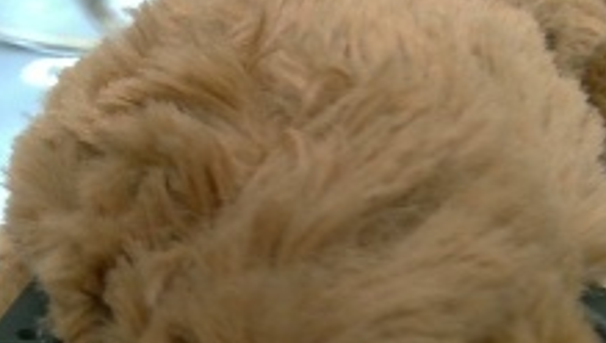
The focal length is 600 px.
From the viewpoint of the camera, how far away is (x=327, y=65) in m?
0.085

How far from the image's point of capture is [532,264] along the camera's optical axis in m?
0.076

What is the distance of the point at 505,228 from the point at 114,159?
51 millimetres

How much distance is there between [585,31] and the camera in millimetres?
145

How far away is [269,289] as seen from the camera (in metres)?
0.070

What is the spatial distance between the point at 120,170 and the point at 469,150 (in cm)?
4.6

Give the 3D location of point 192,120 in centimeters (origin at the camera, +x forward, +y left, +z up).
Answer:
(8.1, 1.5, 0.7)

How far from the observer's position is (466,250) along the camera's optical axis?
2.92 inches

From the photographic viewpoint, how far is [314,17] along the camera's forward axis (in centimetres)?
9.0

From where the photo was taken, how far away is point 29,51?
274 mm

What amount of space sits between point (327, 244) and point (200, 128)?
0.076 feet

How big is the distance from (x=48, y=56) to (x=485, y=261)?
24.9 cm

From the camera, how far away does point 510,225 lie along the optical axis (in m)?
0.077

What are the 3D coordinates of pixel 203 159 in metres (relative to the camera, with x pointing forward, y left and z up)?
(0.078, 0.013, 0.002)

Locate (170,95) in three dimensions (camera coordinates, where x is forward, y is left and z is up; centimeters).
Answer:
(8.3, 1.8, 1.0)

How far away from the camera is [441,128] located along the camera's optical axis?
8.1 cm

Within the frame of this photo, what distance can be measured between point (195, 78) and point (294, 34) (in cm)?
1.6

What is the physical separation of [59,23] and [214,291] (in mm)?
251
